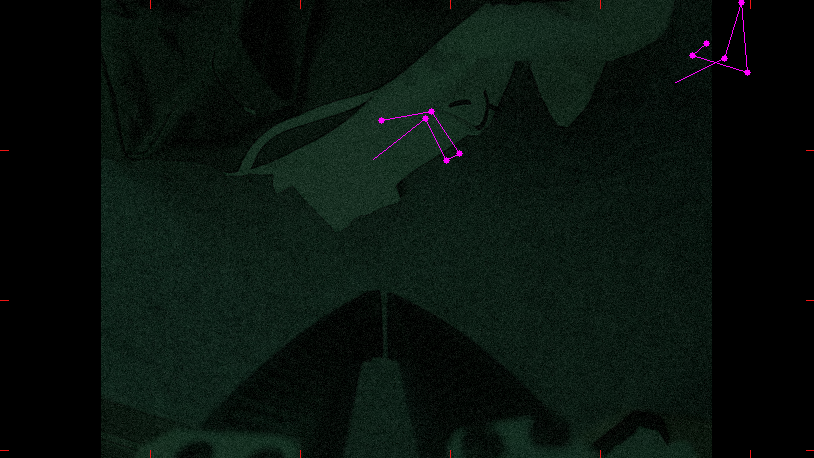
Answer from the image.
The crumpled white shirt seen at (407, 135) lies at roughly 20cm from the camera.
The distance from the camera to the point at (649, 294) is 21cm.
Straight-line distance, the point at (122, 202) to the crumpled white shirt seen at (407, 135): 18cm.
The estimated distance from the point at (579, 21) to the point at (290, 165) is 13cm.
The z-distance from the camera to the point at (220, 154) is 19cm.
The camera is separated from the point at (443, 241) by 22cm.
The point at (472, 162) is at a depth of 21cm.
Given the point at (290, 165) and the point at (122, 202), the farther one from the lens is the point at (122, 202).
